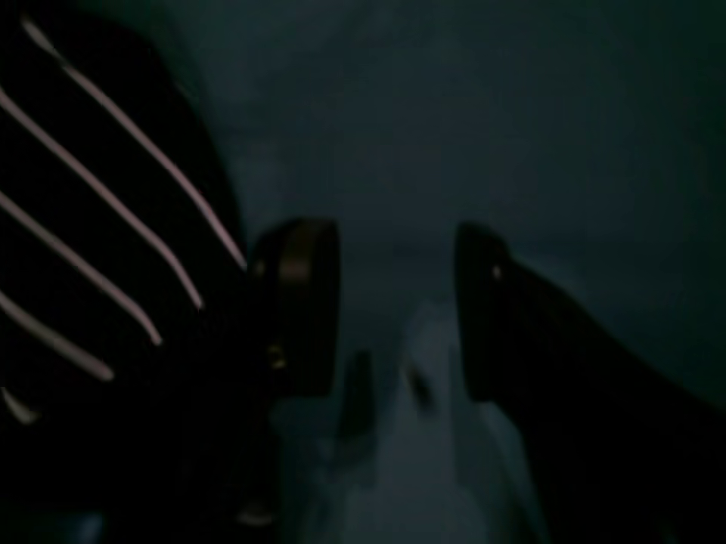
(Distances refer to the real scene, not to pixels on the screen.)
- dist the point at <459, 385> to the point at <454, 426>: 1.7cm.
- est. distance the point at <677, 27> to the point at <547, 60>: 5.0cm.
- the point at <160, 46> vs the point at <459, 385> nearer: The point at <459, 385>.
